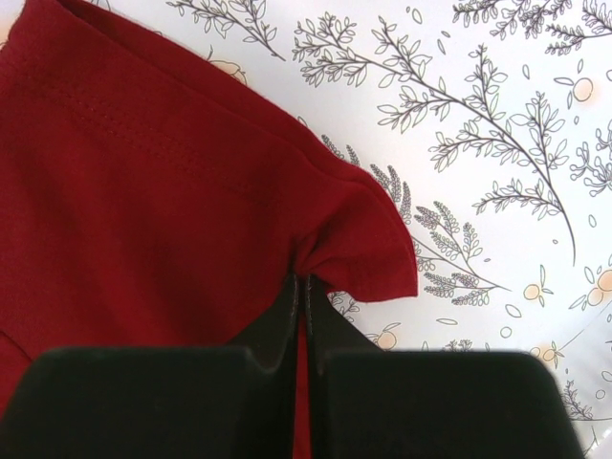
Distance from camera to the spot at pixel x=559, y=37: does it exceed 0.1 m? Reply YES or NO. YES.
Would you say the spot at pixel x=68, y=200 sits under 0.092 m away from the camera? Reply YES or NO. NO.
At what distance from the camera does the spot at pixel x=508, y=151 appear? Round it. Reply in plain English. The distance from the camera to the spot at pixel x=508, y=151 is 0.15 m.
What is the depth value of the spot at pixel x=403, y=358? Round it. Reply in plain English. Seen from the camera, the spot at pixel x=403, y=358 lies at a depth of 0.03 m.
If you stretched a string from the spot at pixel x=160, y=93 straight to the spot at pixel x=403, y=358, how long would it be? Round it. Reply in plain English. In the real scene, the spot at pixel x=160, y=93 and the spot at pixel x=403, y=358 are separated by 0.12 m, point to point.
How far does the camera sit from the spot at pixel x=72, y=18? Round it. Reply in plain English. The estimated depth of the spot at pixel x=72, y=18 from the camera is 0.11 m.
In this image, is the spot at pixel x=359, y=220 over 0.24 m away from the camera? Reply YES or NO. NO.
